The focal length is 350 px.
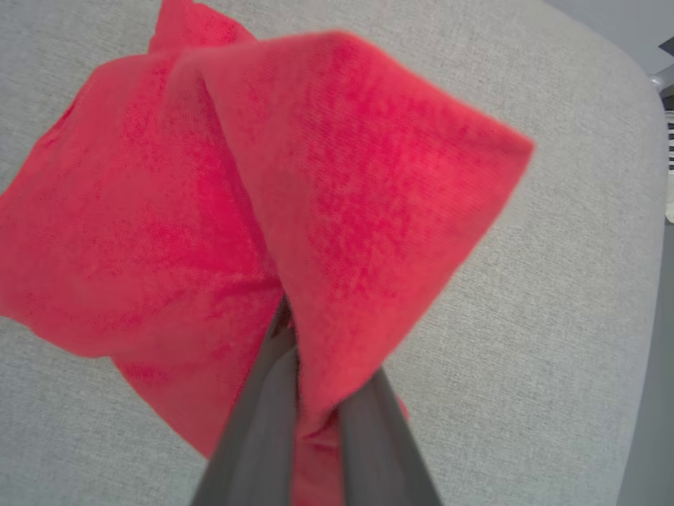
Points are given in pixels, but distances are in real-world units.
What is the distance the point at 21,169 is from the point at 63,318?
8.6cm

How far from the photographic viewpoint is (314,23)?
21.5cm

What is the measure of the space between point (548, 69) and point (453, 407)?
24.8 cm

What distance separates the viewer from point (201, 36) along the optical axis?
0.545 ft

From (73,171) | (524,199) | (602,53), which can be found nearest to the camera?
(73,171)

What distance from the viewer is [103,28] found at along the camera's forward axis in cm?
17.9

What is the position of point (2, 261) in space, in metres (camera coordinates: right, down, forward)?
(-0.155, 0.004, 0.143)

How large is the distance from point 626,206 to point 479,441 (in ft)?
0.662

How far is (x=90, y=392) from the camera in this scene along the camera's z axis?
16.4cm

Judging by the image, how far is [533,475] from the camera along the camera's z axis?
22.0 centimetres

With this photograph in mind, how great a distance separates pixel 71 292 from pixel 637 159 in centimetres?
38.3

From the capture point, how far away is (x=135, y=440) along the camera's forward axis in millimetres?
168

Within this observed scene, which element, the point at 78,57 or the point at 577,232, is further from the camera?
the point at 577,232

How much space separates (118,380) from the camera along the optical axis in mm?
168

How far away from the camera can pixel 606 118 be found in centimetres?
27.4

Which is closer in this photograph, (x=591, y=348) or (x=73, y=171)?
(x=73, y=171)

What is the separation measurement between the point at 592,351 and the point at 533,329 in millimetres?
49

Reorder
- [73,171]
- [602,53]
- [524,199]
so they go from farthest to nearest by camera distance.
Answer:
[602,53] > [524,199] > [73,171]

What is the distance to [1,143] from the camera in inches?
6.29

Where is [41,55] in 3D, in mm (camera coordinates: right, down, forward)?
(-163, -109, 169)

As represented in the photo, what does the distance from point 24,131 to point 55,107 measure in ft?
0.068

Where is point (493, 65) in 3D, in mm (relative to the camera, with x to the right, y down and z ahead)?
(109, -131, 249)
